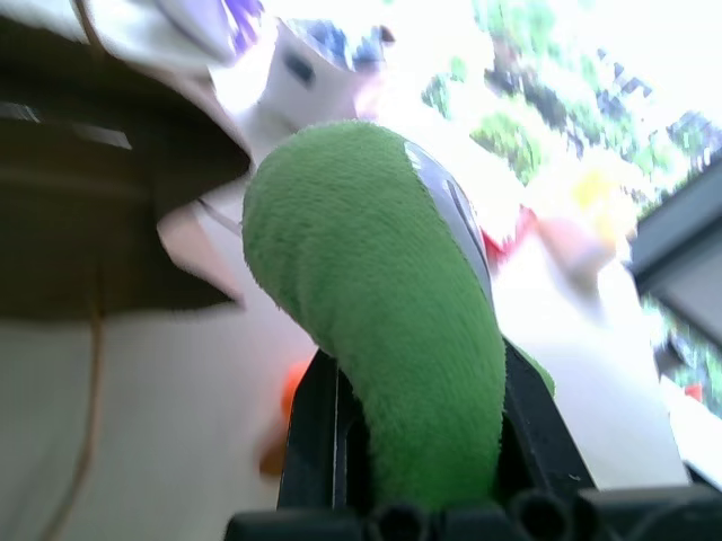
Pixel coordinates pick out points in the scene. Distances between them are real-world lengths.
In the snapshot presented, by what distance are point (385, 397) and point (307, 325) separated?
0.019 m

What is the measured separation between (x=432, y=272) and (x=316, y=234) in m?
0.019

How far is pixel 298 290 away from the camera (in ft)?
0.236

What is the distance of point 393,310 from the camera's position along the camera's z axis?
0.200 feet

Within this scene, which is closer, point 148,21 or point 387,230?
point 387,230

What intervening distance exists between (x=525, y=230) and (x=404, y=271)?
60.3 cm

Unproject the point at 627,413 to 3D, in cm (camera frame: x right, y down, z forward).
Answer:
(30.6, 15.9, 49.0)

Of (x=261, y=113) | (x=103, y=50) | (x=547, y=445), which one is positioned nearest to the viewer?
(x=547, y=445)

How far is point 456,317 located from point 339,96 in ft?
1.450

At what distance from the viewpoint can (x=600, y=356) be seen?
53.8 cm

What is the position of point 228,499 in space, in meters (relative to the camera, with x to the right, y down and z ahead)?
(-0.064, 0.116, 0.224)

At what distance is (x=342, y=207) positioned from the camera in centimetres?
6.9

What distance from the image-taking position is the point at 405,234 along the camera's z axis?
0.065 meters

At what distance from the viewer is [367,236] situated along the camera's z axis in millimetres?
66

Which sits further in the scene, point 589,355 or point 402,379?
point 589,355

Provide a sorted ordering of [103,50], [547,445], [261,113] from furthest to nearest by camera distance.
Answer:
[261,113] > [103,50] > [547,445]

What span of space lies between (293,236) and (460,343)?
0.031 metres

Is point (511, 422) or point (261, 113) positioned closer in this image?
point (511, 422)

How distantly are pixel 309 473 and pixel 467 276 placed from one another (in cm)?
3.5

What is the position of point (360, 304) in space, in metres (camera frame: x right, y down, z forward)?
(0.001, 0.005, 0.063)

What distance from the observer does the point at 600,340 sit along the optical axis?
566mm

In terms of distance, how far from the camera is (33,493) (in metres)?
0.184

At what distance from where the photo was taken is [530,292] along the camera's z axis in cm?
54.9
